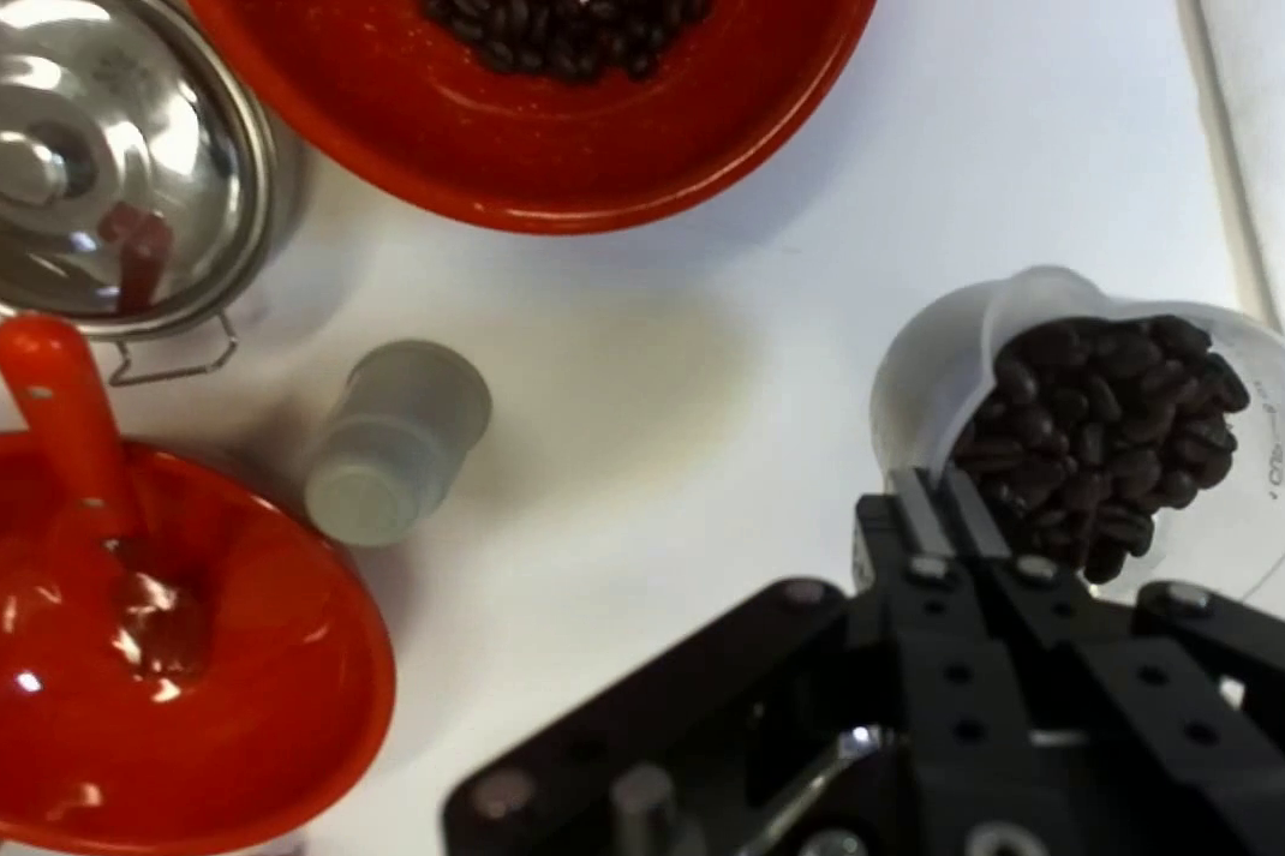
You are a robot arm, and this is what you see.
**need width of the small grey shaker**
3.9 cm

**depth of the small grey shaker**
23.5 cm

